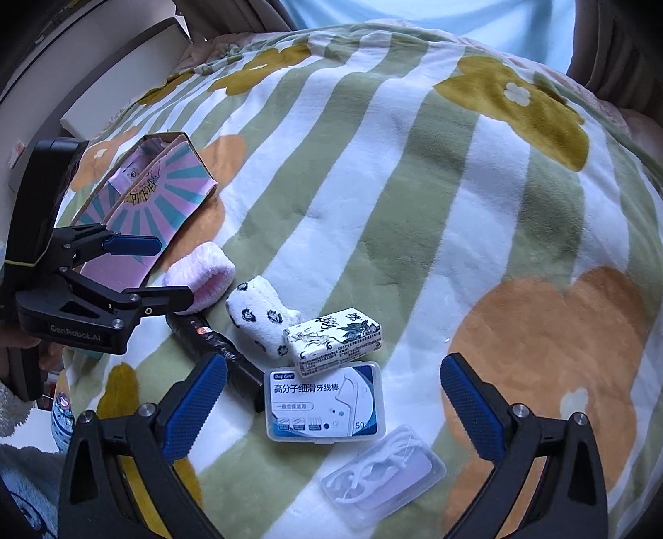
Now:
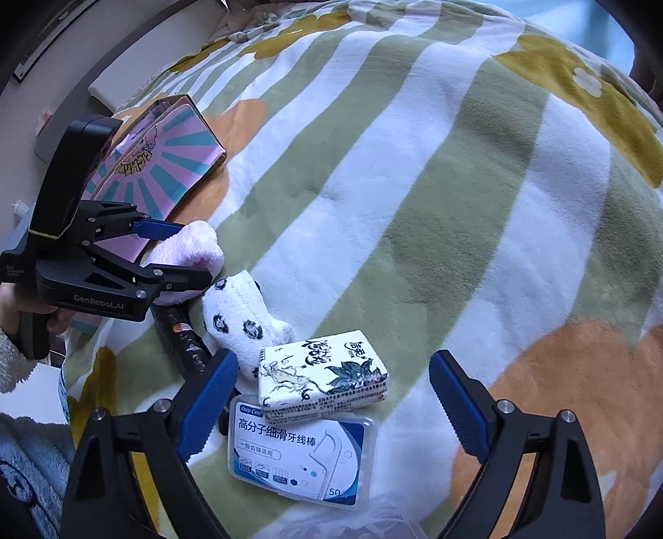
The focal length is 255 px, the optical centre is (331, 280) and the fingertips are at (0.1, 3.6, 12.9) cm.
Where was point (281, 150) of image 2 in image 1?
[267, 180]
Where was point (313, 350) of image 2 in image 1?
[324, 322]
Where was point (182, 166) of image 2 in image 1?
[181, 196]
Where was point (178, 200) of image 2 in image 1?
[179, 226]
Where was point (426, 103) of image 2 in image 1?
[381, 135]
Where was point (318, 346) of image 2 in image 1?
[326, 319]
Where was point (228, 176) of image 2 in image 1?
[223, 204]
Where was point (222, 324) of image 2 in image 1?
[250, 315]
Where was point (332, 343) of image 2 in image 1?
[336, 316]
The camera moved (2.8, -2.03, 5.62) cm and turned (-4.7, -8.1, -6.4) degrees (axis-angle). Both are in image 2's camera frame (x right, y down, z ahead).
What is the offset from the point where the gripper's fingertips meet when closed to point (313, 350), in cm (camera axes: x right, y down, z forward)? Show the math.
Match in image 1: (324, 322)
Lens distortion: small
With the camera's turn undone = (324, 322) rotated by (4.7, 8.1, 6.4) degrees = (357, 302)
Disparity in y = 302 − 350 = -48 px
Pixels from centre = 302 − 280 = 22 px
Depth = (focal length × move down − pixels from centre × move ahead) / disparity = (255 × (-2.03) − 22 × 5.62) / (-48) = (-517.65 − 123.64) / (-48) = -641.29 / (-48) = 13.4 cm
Right of the camera = (x − centre x) × depth / focal length = (313 − 331) × 13.4 / 255 = -0.9 cm
Down from the camera = (y − centre y) × depth / focal length = (350 − 280) × 13.4 / 255 = 3.7 cm
Offset = (right, down, depth) − fingertips = (-0.9, 3.7, 13.4) − (0.1, 3.6, 12.9) = (-1.0, 0.1, 0.5) cm
Between the fingers? yes
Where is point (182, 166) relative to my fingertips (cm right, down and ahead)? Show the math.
Match in image 1: (181, 196)
Lens distortion: too large to triangulate
Depth by eye ≈ 22.3 cm
Right of the camera ≈ -16.2 cm
Down from the camera ≈ -12.4 cm
Offset = (right, down, depth) − fingertips = (-16.2, -12.4, 22.3) − (0.1, 3.6, 12.9) = (-16.3, -16.0, 9.4) cm
Between the fingers? no
